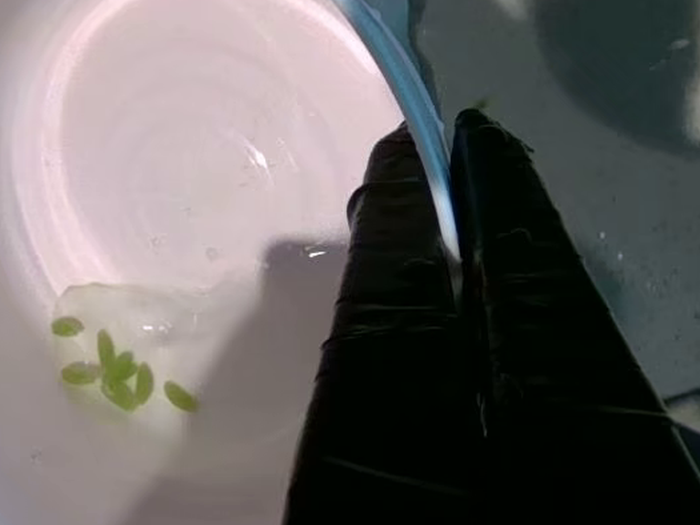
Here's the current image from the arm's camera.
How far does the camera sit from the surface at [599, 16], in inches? Maybe 12.6 inches.
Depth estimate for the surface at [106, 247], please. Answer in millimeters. Depth: 196 millimeters.
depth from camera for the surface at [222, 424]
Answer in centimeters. About 19.2 centimeters from the camera.
